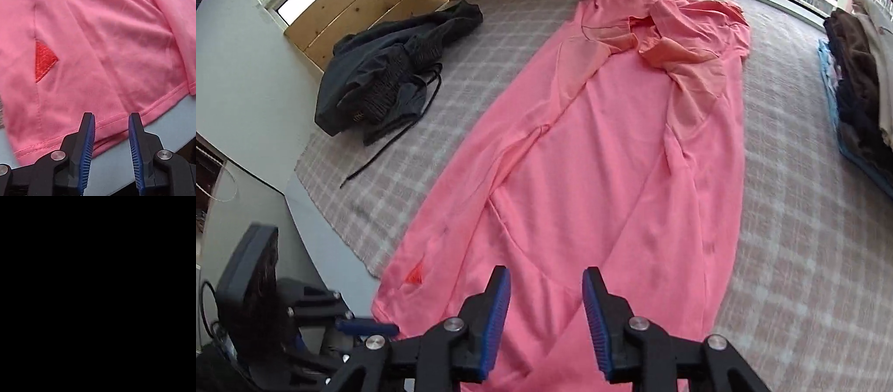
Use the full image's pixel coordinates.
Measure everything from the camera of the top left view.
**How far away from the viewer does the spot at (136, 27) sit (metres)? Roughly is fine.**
I'd say 0.16 metres.

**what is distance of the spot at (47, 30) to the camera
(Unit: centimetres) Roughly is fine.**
Its depth is about 13 centimetres.

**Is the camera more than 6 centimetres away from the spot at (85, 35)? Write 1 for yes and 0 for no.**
1

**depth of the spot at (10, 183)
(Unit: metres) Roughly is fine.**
The depth is 0.07 metres.

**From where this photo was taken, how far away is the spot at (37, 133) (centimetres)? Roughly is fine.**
Roughly 12 centimetres from the viewpoint.

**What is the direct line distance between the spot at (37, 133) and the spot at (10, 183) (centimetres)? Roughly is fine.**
Close to 6 centimetres.

